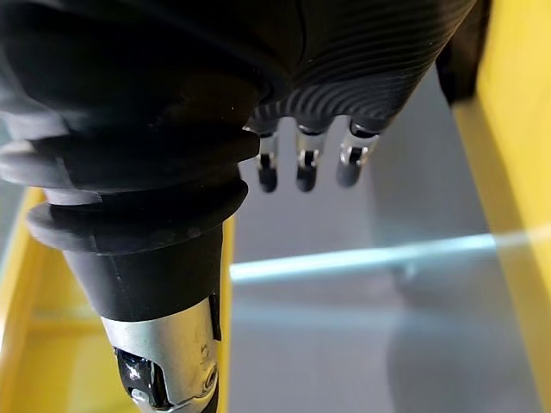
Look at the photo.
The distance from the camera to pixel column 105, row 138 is 0.048 meters.
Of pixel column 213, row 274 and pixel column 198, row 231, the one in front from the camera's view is pixel column 198, row 231.
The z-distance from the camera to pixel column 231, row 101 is 0.060 meters.
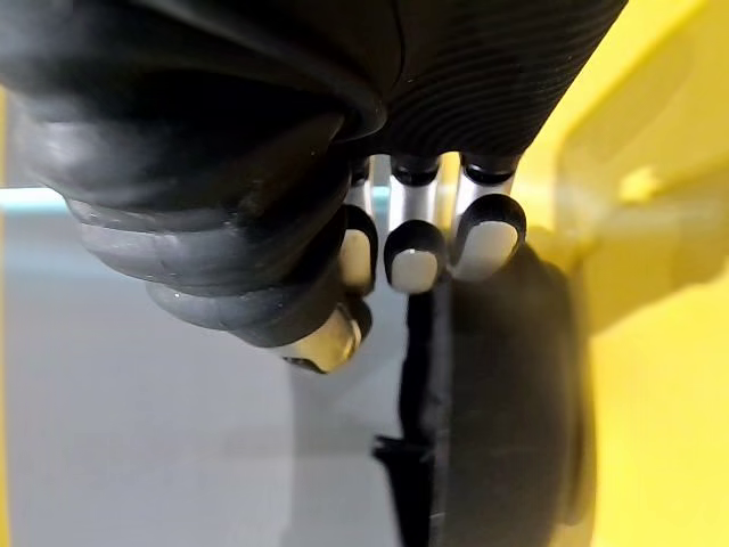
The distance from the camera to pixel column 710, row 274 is 0.131 meters.
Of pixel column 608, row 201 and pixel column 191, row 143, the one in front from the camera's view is pixel column 191, row 143.
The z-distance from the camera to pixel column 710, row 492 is 0.122 meters.
